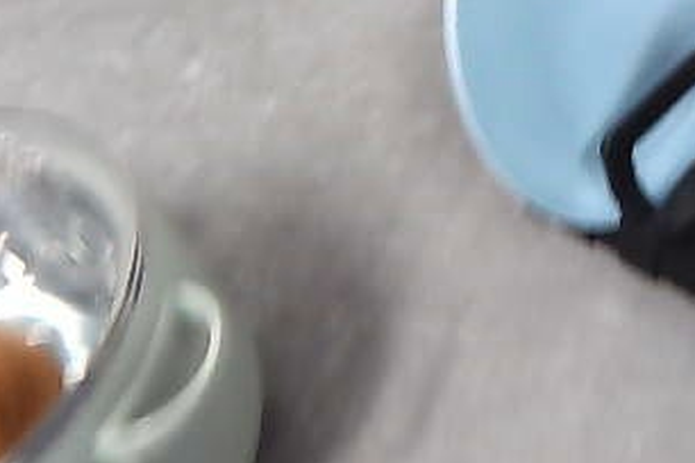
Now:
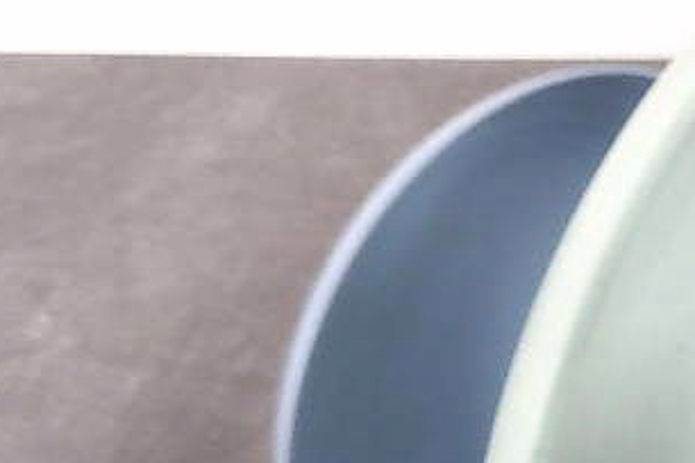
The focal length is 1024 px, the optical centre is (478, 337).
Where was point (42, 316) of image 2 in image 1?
[193, 65]
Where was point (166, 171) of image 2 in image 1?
out of view
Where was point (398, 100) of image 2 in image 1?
out of view
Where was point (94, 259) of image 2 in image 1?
[234, 28]
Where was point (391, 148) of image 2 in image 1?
out of view
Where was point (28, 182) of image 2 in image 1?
out of view
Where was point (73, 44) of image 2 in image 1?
out of view
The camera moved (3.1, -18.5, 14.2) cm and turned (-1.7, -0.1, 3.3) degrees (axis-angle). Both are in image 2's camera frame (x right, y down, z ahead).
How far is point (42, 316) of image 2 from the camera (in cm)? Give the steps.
Match in image 1: (193, 65)
Lens distortion: small
With the camera's turn undone = (193, 65) rotated by (1.7, 0.1, -3.3) degrees = (176, 49)
Parallax in y = 49 − 316 = -267 px
Pixels from centre = 49 − 337 = -288 px
Depth = (focal length × move down − pixels from centre × move ahead) ÷ parallax = (1024 × (-18.5) − (-288) × 14.2) ÷ (-267) = (-18944 − (-4089.6)) ÷ (-267) = -14854.4 ÷ (-267) = 55.6 cm
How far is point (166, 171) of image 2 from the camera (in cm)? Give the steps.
Match in image 1: out of view, so can't triangulate
Depth by eye ≈ 60.0 cm
